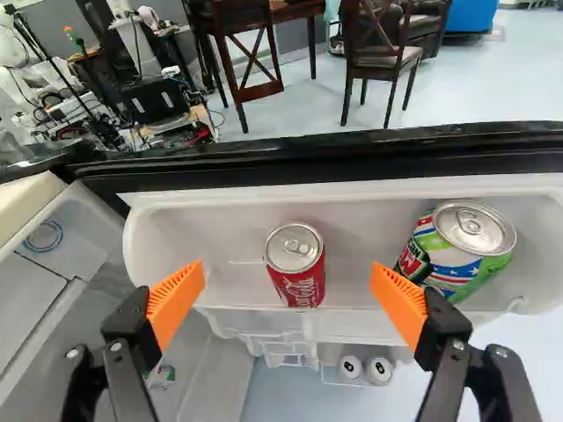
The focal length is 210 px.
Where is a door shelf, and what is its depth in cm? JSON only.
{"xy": [221, 198], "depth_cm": 18.6}
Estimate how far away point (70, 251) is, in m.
0.27
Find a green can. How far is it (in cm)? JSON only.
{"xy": [464, 255], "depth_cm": 14.7}
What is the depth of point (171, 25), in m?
2.08
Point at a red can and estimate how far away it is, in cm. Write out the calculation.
Position in the image: (296, 275)
Endpoints: (266, 265), (324, 265)
Size in pixels = 324 − 266 = 58 px
Physical size ≈ 4.9 cm
Distance from the camera = focal length × physical size / size in pixels = 210 × 4.9 / 58 = 17.7 cm
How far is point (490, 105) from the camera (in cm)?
167.1
